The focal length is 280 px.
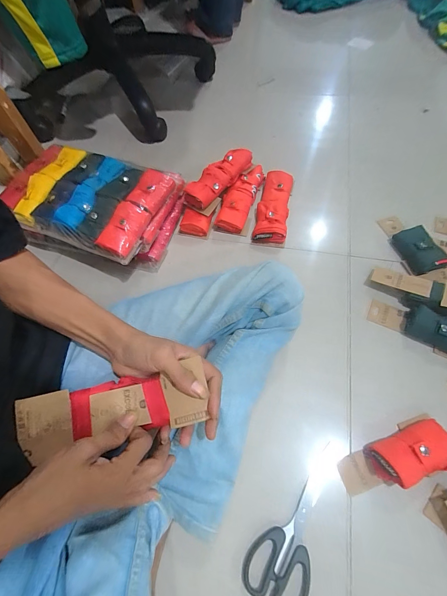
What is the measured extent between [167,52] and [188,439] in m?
1.174

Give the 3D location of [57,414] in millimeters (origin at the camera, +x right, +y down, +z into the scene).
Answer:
(-184, 128, 305)

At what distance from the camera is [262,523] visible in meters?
0.358

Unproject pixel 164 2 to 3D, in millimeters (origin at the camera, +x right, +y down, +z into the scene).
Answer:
(-318, -1603, 1517)

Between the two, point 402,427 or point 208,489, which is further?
point 402,427

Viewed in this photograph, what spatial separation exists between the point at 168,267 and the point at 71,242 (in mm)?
184

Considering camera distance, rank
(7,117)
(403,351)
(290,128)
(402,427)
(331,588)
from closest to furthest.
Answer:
1. (331,588)
2. (402,427)
3. (403,351)
4. (7,117)
5. (290,128)

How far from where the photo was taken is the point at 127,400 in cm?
31.4

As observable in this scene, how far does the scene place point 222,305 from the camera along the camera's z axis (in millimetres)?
390

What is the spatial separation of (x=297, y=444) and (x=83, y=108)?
117.1cm

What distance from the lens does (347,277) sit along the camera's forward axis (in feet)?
1.750

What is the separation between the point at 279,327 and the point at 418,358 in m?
0.253

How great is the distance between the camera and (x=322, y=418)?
438 millimetres

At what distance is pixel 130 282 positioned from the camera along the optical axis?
0.553 meters

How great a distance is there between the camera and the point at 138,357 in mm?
308

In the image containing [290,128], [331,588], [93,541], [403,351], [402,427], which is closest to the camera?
[93,541]

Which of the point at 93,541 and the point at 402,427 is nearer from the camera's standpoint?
the point at 93,541

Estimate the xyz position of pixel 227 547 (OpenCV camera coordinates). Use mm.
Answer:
(5, 318, 351)

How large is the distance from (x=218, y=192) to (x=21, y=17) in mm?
521

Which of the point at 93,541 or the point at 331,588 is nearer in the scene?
the point at 93,541

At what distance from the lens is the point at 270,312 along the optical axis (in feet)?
1.272

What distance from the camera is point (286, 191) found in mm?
619

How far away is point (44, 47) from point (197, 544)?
955 millimetres
